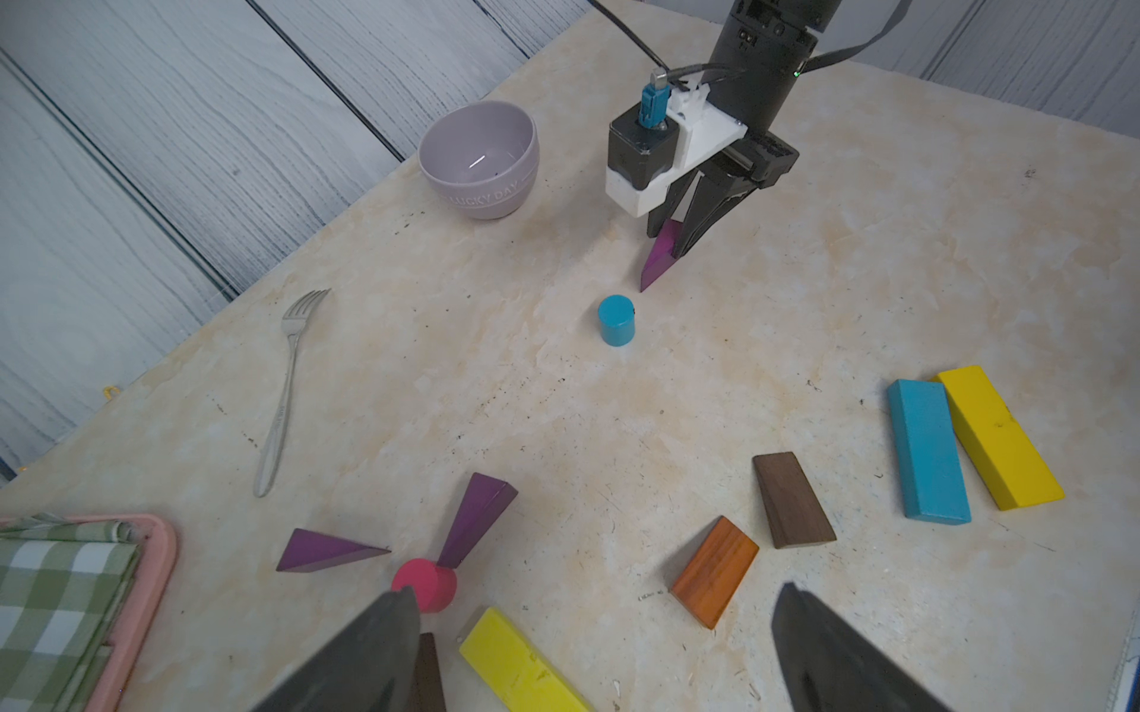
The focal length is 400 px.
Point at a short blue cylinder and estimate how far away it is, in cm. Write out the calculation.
Pixel: (617, 321)
Opposite edges: (614, 295), (620, 346)
Apparent span = √((620 - 614)² + (346 - 295)²) = 51 px
Physical span ≈ 3.8 cm
Depth = focal length · physical span / apparent span = 400 · 3.8 / 51 = 29.8 cm
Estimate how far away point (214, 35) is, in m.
0.348
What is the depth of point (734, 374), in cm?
30.9
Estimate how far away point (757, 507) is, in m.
0.267
